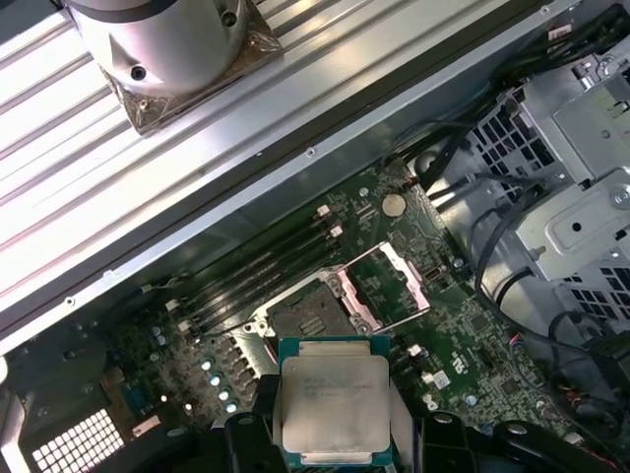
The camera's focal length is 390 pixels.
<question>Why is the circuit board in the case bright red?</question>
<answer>The circuit board is green, not bright red.</answer>
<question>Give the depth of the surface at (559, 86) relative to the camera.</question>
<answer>10.2 in</answer>
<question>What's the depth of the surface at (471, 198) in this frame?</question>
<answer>13.8 in</answer>
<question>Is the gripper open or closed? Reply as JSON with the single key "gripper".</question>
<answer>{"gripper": "closed"}</answer>
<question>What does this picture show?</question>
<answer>A gripper holds a processor above a green circuit board with an open socket inside a metal computer case, beside a ridged metal surface with a silver cylindrical part on it.</answer>
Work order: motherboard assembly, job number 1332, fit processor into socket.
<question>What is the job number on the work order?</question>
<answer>The job number is 1332.</answer>
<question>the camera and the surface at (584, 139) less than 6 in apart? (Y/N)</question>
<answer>N</answer>
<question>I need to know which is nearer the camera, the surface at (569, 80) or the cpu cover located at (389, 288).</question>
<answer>the surface at (569, 80)</answer>
